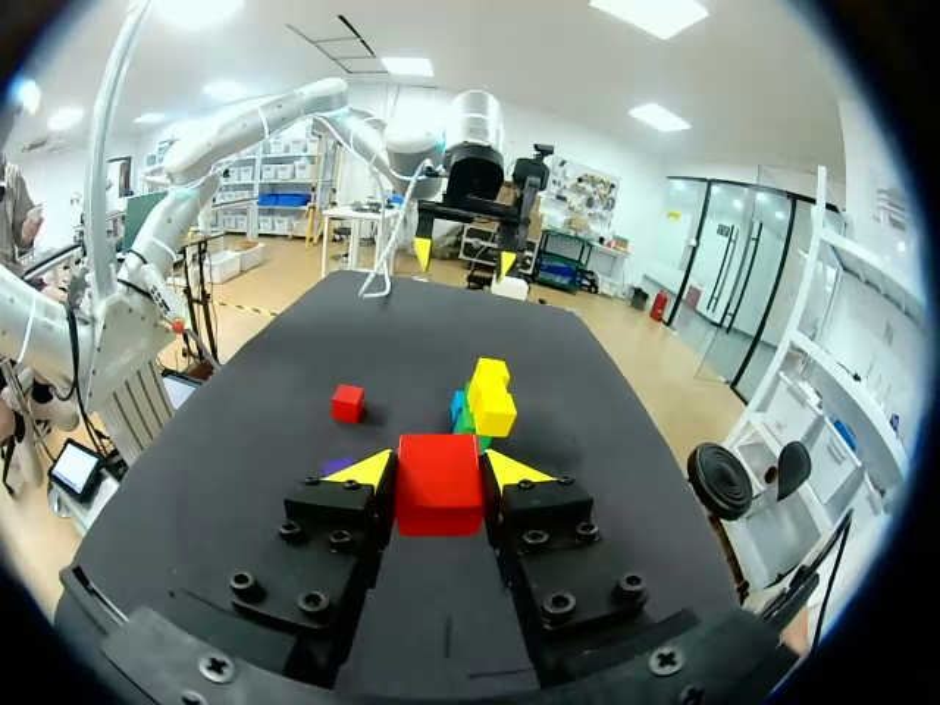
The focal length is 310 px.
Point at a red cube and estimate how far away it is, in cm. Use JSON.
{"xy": [350, 397], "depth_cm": 33.0}
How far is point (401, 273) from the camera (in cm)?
340.0
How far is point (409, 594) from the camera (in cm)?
17.8
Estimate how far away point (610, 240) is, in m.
4.252
